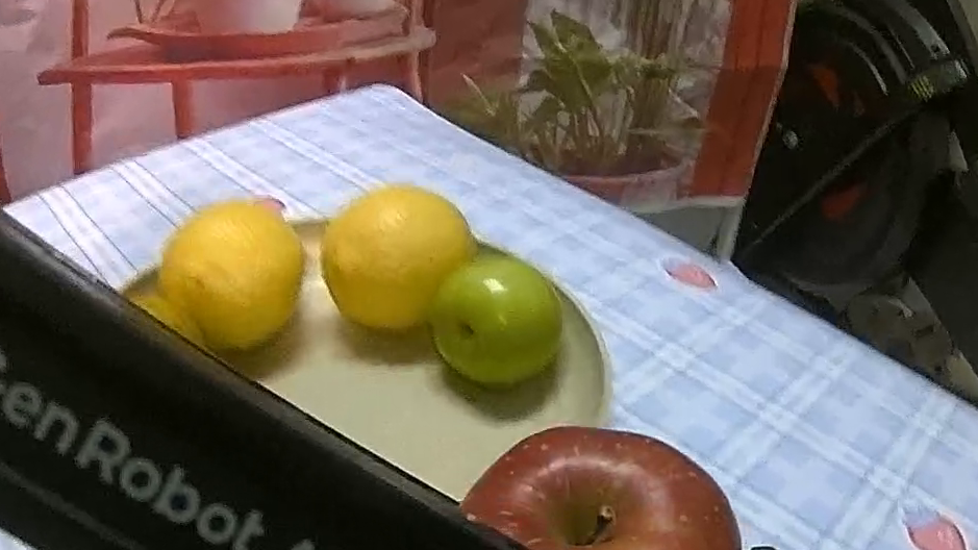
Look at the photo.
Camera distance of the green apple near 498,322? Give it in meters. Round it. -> 0.26
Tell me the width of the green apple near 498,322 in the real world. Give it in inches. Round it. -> 2
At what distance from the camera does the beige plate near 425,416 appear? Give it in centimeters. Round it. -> 26
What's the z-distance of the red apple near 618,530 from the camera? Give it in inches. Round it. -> 5
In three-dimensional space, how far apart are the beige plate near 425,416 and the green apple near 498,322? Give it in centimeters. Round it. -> 4
